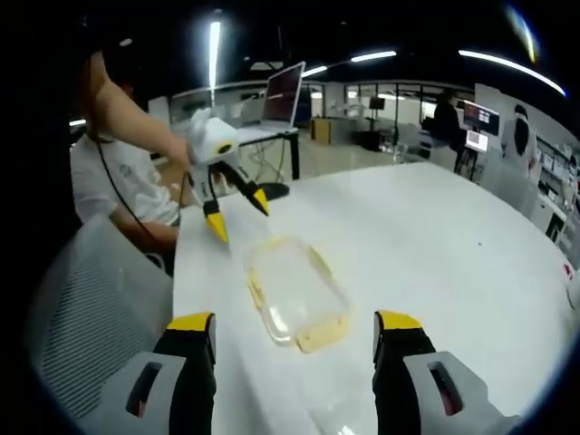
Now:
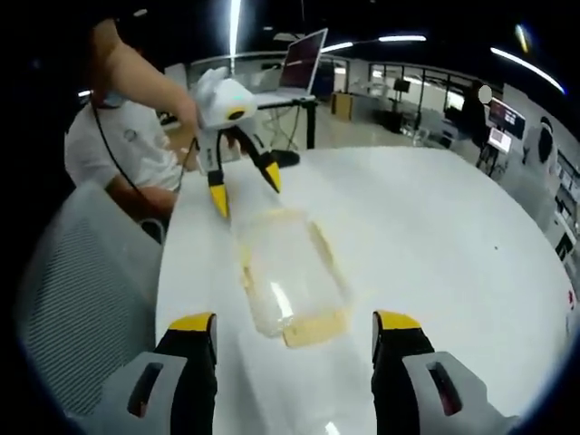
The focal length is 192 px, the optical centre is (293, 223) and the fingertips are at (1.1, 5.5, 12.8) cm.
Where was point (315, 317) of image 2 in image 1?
[321, 325]
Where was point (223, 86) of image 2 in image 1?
[211, 124]
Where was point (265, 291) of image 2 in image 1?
[272, 307]
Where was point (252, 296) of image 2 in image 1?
[264, 314]
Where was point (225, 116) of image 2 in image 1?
[215, 151]
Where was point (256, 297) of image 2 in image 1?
[267, 313]
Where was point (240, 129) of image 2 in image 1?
[226, 163]
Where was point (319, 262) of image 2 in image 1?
[319, 279]
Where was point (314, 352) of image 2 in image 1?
[324, 356]
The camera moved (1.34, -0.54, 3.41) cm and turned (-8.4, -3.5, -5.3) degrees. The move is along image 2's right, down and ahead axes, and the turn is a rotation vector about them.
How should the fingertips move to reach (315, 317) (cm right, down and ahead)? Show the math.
Match in image 1: (321, 325)
Lens distortion: too large to triangulate
Depth ≈ 18.2 cm
Right of the camera ≈ 2.3 cm
Down from the camera ≈ 9.9 cm
Offset = (right, down, depth) - fingertips = (2.3, 9.9, 18.2) - (1.1, 5.5, 12.8) = (1.2, 4.4, 5.4) cm
If I closed now, would that point be between the fingertips? no
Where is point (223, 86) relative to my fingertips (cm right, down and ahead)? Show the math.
Match in image 1: (211, 124)
Lens distortion: too large to triangulate
Depth ≈ 18.0 cm
Right of the camera ≈ -8.6 cm
Down from the camera ≈ -16.8 cm
Offset = (right, down, depth) - fingertips = (-8.6, -16.8, 18.0) - (1.1, 5.5, 12.8) = (-9.7, -22.3, 5.2) cm
If I closed now, would that point be between the fingertips? no
